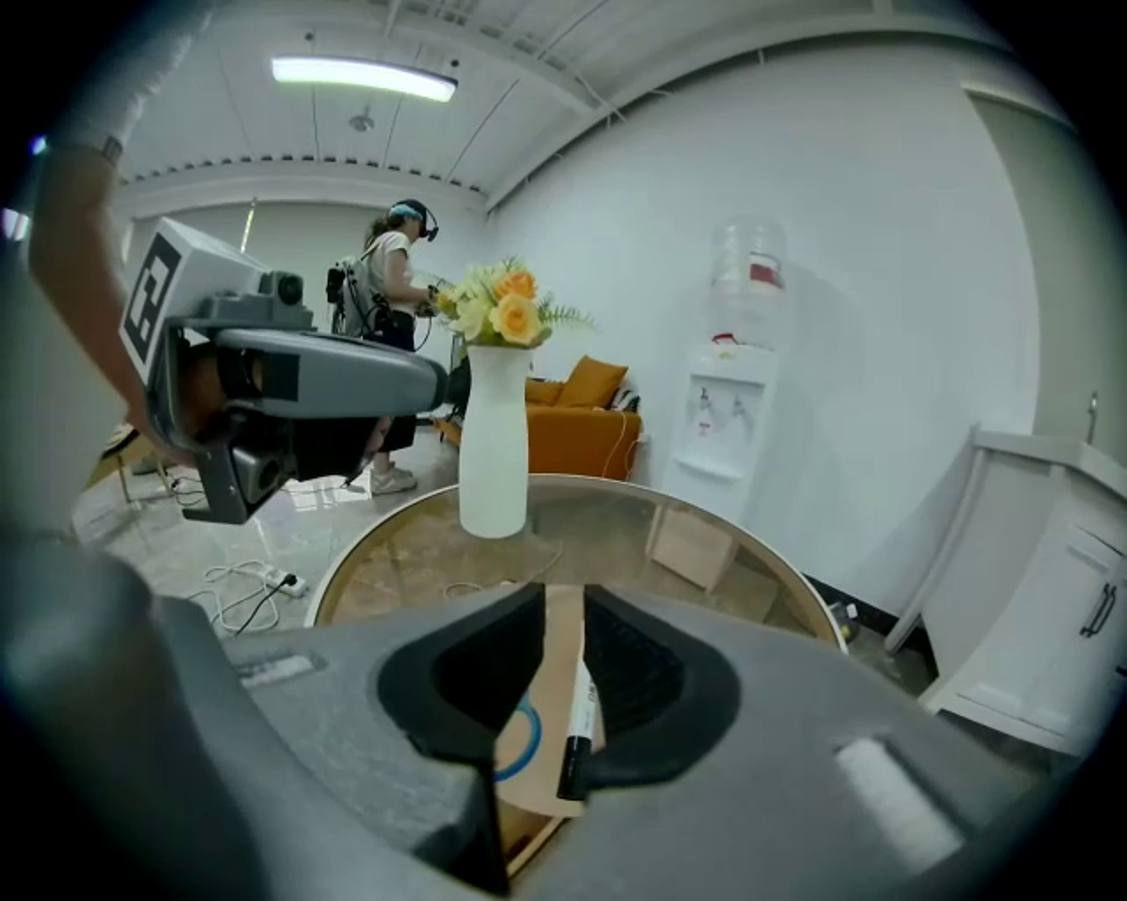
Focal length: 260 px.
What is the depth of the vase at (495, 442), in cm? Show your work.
Actual span ≈ 8.1 cm
Endpoints: (462, 441), (527, 443)
Apparent span = √((527 − 462)² + (443 − 441)²) = 65 px
Distance from the camera = focal length × actual span ÷ apparent span = 260 × 8.1 ÷ 65 = 32.4 cm
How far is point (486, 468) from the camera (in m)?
0.311
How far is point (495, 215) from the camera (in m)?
2.610
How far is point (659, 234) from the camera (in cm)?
117.0
